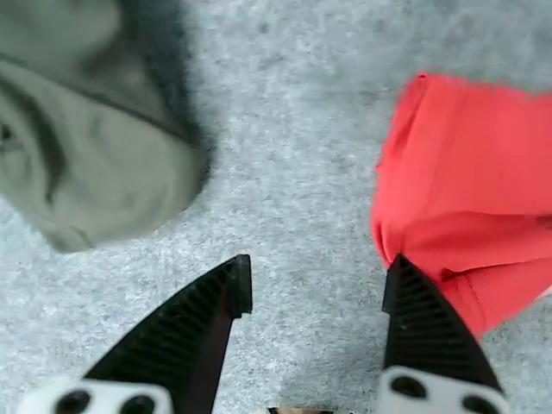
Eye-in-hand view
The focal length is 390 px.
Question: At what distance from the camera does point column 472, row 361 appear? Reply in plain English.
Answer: 8.0 cm.

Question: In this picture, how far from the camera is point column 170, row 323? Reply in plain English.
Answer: Roughly 9.8 cm from the viewpoint.

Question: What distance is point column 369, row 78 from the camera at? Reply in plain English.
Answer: 17.7 cm, roughly.

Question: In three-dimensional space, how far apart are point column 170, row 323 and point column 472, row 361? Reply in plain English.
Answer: About 6.8 cm, straight-line.

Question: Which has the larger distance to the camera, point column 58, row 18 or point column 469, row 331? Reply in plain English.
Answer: It would be point column 58, row 18.

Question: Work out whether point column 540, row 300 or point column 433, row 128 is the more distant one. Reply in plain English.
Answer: That would be point column 540, row 300.

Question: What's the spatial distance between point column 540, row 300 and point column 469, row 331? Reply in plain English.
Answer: It's about 17.7 cm.

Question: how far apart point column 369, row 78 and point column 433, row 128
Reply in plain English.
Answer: About 3.8 cm.

